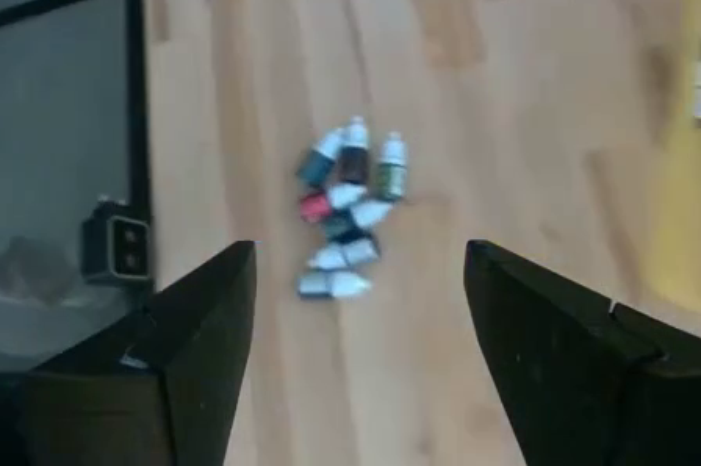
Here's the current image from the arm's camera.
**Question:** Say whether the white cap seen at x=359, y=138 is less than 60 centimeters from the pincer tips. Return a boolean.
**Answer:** true

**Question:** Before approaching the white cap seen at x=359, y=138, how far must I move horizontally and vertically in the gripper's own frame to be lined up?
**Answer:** 1.5 centimeters to the right, then 4.3 centimeters down

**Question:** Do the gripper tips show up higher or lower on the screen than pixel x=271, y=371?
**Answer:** higher

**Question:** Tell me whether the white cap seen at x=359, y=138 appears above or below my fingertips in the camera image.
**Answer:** above

